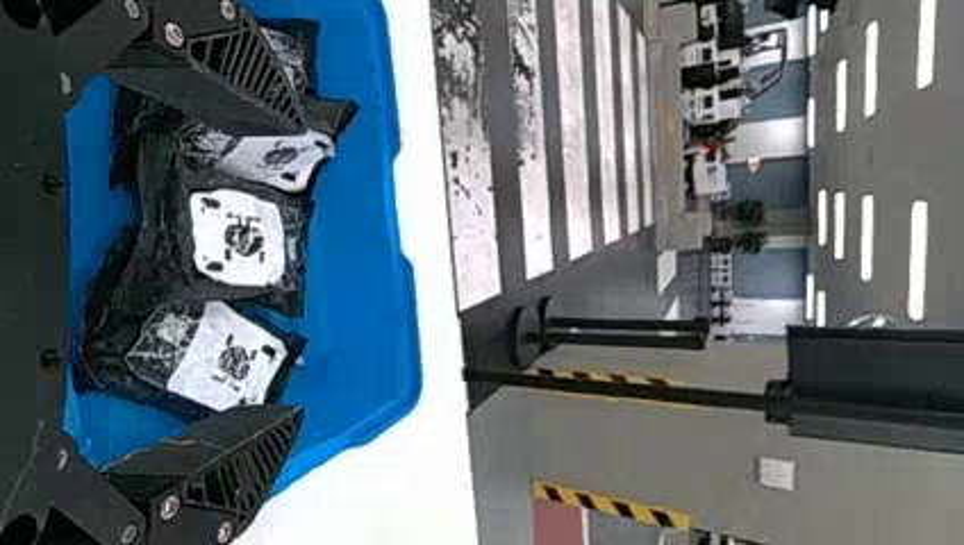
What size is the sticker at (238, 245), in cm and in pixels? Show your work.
Actual size ≈ 5.5 cm
Opposite edges: (235, 191), (241, 283)
Apparent size = √((241 - 235)² + (283 - 191)²) = 92 px
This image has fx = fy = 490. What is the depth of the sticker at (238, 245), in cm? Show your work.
Depth = focal length · actual size / apparent size = 490 · 5.5 / 92 = 29.3 cm
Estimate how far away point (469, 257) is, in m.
2.129
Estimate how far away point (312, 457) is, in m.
0.307
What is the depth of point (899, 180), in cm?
555.0
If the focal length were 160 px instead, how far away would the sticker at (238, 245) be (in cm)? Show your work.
Depth = focal length · actual size / apparent size = 160 · 5.5 / 92 = 9.6 cm
